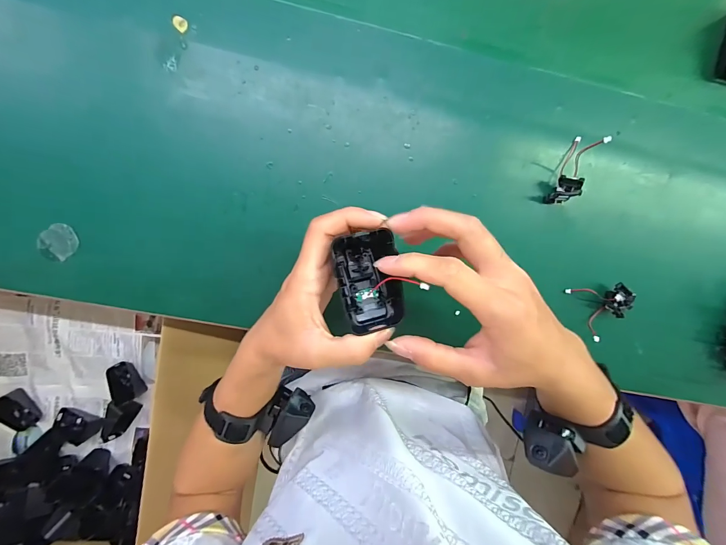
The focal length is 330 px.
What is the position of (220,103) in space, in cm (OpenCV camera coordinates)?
(-12.6, -15.0, 28.9)

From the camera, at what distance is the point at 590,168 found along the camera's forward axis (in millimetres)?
327

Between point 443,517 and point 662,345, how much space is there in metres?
0.305

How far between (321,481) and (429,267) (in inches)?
10.41

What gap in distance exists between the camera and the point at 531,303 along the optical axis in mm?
197

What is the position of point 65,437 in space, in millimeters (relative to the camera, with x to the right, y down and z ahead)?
(-535, 296, 584)

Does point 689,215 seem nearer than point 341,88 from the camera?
No

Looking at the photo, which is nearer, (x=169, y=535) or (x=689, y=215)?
(x=169, y=535)

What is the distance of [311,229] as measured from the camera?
21.7 cm

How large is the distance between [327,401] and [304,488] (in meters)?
0.098

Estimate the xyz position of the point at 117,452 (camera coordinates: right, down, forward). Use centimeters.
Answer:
(-45.1, 33.1, 59.9)

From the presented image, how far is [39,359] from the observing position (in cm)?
57.2

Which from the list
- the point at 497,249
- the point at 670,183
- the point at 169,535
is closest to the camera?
the point at 497,249

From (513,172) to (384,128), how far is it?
138 millimetres

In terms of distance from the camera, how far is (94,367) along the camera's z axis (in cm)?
57.8

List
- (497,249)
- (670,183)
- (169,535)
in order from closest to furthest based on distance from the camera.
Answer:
(497,249) < (169,535) < (670,183)

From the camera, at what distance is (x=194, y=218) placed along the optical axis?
305mm

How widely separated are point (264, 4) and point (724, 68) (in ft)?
1.457

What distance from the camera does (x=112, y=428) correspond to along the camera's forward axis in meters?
0.567

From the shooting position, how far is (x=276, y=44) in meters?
0.286

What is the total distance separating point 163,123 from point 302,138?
12.4 cm

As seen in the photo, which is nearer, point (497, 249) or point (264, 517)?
point (497, 249)

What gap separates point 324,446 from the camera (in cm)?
36.8
